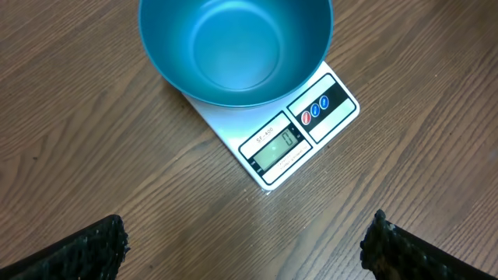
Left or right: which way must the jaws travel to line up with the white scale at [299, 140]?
right
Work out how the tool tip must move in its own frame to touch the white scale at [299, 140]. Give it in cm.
right by 5.7 centimeters, down by 5.4 centimeters, forward by 18.8 centimeters
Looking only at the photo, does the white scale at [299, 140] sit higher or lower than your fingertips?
higher
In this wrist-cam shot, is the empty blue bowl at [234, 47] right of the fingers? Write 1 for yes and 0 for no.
0
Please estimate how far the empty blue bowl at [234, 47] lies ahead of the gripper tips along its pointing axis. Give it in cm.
22.3 centimeters
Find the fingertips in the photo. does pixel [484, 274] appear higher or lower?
lower
